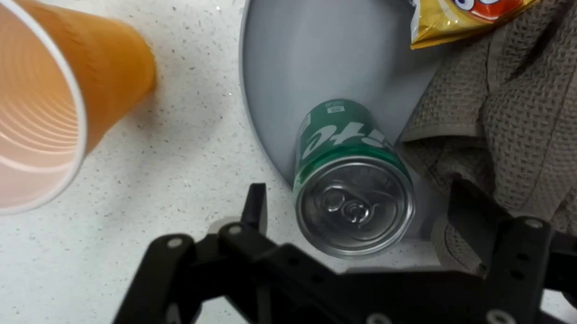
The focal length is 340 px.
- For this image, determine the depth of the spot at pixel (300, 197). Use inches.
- 6.1 inches
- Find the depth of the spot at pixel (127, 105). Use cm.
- 18.4 centimetres
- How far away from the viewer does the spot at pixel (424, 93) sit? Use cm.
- 23.1 centimetres
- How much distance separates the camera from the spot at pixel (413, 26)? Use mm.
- 179 millimetres
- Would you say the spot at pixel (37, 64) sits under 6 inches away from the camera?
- No
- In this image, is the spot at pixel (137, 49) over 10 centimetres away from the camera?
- Yes
